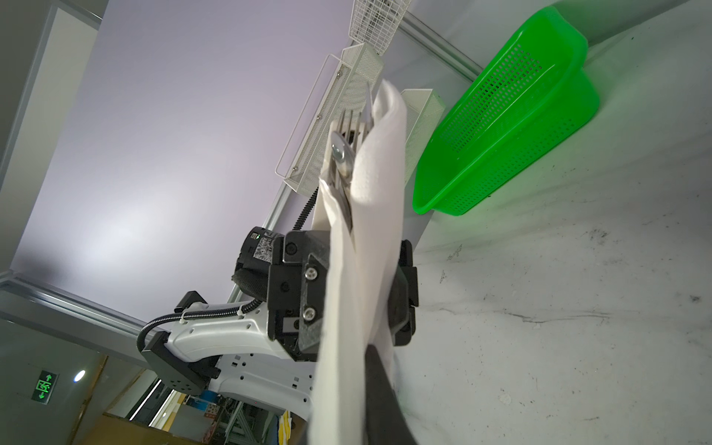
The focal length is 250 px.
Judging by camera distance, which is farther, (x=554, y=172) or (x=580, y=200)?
(x=554, y=172)

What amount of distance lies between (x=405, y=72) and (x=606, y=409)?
714mm

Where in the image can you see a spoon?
(341, 154)

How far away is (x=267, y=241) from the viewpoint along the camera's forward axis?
9.40 inches

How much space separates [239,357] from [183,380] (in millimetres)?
78

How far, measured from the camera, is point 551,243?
1.144 feet

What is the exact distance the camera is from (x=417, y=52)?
0.69m

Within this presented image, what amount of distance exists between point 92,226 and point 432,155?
915mm

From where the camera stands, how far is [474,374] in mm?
368

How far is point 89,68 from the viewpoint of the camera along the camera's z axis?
0.59 metres

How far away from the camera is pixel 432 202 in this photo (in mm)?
512

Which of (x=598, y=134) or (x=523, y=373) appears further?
(x=598, y=134)

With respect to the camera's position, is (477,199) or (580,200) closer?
(580,200)

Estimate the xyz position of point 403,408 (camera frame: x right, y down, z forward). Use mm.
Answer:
(98, 342, 473)

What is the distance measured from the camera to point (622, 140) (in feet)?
1.05

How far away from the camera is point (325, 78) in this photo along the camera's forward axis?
648 mm

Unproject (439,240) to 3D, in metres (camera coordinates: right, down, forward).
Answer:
(0.215, 0.057, 0.613)

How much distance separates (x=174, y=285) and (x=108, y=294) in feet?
0.57
